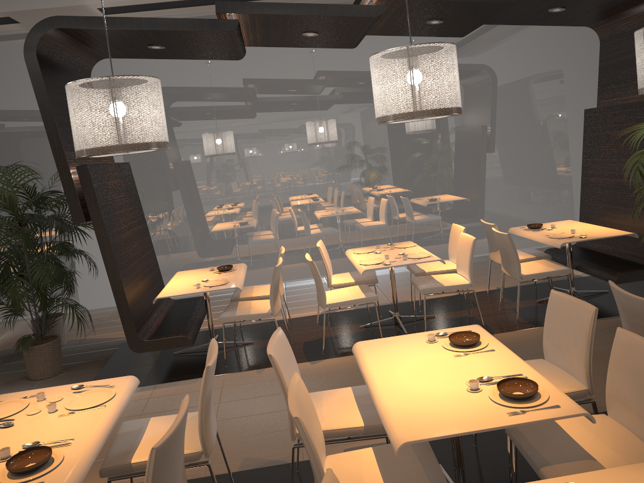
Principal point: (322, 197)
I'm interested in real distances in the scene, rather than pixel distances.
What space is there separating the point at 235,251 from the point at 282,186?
1.13 metres

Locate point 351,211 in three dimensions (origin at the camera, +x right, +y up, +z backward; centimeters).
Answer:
(42, -20, -792)

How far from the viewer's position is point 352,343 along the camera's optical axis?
17.3 ft

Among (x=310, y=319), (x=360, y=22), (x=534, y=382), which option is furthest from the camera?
(x=310, y=319)

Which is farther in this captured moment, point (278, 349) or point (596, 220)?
point (596, 220)

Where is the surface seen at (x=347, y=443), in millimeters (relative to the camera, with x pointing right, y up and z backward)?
(161, -1550, -3514)

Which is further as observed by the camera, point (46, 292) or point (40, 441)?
point (46, 292)

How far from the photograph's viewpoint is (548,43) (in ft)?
26.3

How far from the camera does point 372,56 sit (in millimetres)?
3961

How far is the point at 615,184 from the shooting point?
19.3ft

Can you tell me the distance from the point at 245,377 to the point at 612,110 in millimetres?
4654

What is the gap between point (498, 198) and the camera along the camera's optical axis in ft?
26.6

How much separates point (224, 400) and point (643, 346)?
305 cm

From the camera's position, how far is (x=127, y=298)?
4793 millimetres

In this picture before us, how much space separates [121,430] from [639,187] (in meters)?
4.01

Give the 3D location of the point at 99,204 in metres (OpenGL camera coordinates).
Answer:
(-1.88, -0.06, -4.70)

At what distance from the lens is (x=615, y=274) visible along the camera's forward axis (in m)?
5.22

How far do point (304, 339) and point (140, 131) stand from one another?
9.34 feet

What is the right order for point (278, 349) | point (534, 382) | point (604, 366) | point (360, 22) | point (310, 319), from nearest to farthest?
point (534, 382)
point (278, 349)
point (604, 366)
point (360, 22)
point (310, 319)

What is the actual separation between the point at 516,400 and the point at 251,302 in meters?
3.45

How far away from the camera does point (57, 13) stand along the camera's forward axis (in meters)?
6.89

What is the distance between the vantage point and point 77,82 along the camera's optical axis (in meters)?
3.60

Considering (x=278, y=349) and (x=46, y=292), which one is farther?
(x=46, y=292)
